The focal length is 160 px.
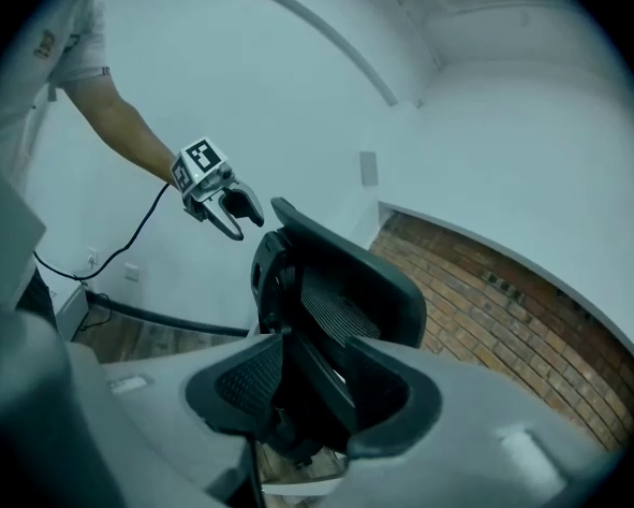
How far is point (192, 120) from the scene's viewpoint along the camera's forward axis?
1.731ft

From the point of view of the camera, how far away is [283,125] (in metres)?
0.735

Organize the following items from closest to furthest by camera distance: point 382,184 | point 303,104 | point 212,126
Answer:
point 212,126 < point 303,104 < point 382,184

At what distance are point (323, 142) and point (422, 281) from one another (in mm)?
995

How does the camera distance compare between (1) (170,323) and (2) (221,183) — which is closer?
(2) (221,183)

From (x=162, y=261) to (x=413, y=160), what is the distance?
1749 mm

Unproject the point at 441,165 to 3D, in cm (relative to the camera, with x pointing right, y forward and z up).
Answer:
(75.5, 77.2, 52.9)

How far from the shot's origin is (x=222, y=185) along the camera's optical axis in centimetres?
26.4

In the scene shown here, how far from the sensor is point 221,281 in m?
0.979

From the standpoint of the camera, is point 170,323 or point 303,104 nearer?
point 303,104

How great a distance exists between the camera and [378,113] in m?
0.906

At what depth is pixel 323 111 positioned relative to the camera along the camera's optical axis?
77.6 centimetres

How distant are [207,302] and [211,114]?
1145 mm

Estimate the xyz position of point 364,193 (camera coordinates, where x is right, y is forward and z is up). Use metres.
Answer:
(0.337, 1.092, 0.426)

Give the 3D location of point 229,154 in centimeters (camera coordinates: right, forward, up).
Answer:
(-44.9, 69.0, 51.3)

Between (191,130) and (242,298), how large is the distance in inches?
42.33

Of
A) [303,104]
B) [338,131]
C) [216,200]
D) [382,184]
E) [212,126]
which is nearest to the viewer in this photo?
[216,200]

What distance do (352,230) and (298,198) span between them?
410mm

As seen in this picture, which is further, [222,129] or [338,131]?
[338,131]

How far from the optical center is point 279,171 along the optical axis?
84.7 cm

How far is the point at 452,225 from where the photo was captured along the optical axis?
0.691m

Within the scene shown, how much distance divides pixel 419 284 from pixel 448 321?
9.92 inches

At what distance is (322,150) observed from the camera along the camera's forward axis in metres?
0.892
